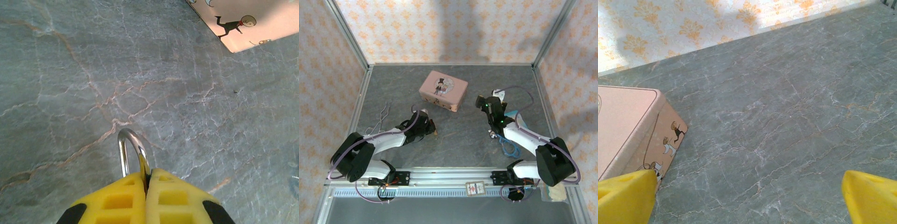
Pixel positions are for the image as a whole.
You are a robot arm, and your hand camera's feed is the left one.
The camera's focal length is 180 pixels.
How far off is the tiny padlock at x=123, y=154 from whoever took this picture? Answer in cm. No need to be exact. 12 centimeters
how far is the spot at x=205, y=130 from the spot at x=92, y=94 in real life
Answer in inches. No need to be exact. 4 inches
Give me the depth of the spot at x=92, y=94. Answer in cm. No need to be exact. 11 centimeters
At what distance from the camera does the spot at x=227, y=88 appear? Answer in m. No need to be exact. 0.19 meters
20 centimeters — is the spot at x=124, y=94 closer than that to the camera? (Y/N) Y
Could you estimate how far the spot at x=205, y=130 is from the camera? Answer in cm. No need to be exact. 17 centimeters
